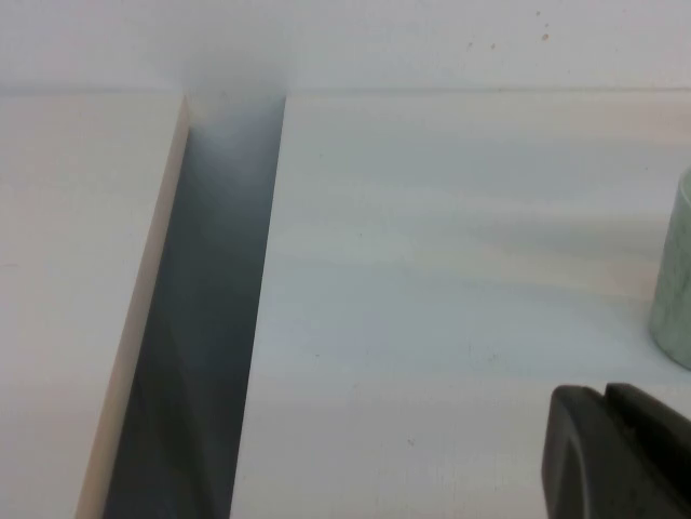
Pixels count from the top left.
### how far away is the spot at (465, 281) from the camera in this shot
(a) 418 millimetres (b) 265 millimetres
a

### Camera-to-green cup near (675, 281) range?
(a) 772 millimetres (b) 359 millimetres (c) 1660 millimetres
b

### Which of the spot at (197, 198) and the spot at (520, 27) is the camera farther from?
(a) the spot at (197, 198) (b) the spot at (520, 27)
a

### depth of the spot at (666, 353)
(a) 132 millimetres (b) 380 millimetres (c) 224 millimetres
b

